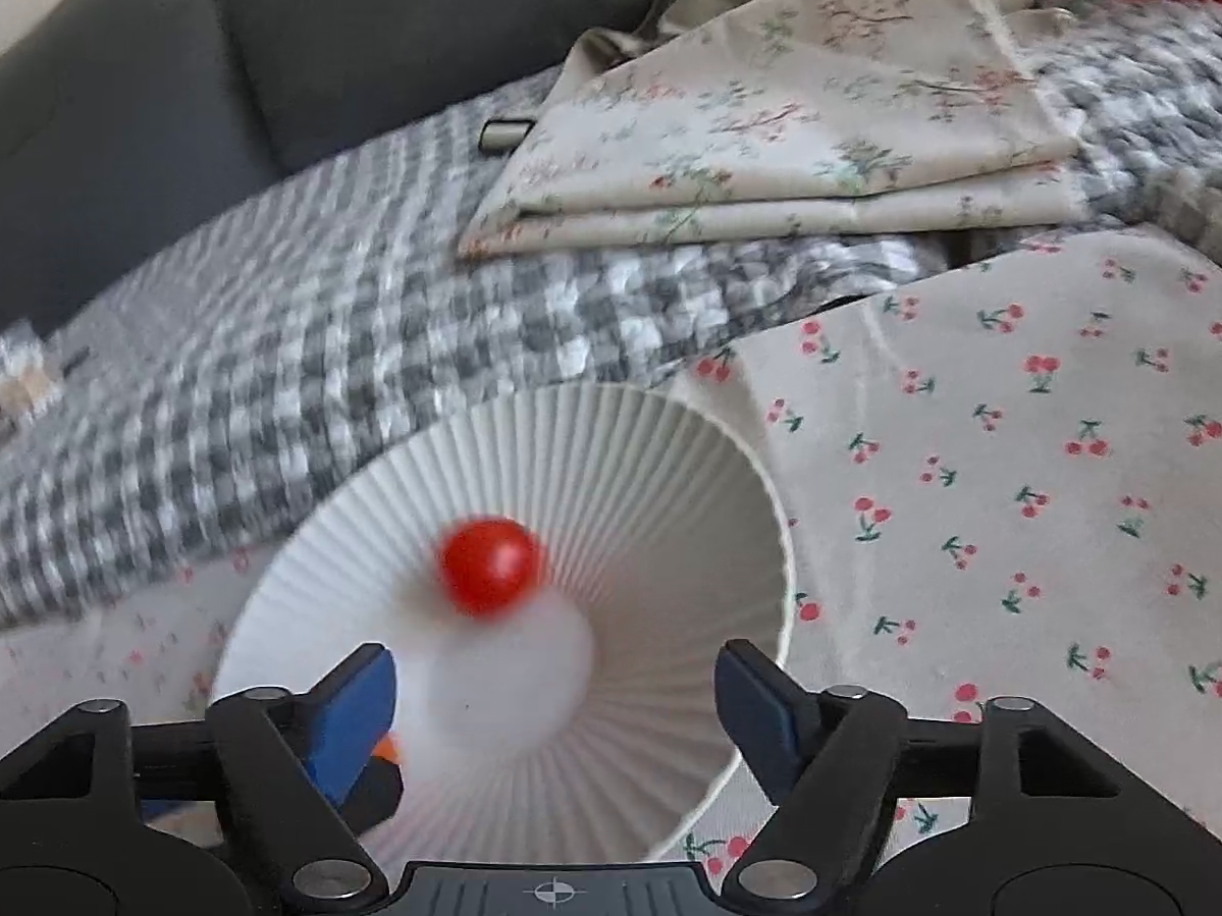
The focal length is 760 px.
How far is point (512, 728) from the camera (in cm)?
24.7
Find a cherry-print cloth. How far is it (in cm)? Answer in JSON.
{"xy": [1067, 475], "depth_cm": 21.0}
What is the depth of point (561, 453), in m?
0.293
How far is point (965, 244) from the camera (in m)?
0.296
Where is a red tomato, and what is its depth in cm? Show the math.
Position in the image: (490, 558)
Endpoints: (447, 591), (532, 534)
Span in the image = sqrt((532 - 447)**2 + (591 - 534)**2) = 102 px
True span ~ 3.8 cm
Depth = focal length * true span / span in the image = 760 * 3.8 / 102 = 28.3 cm
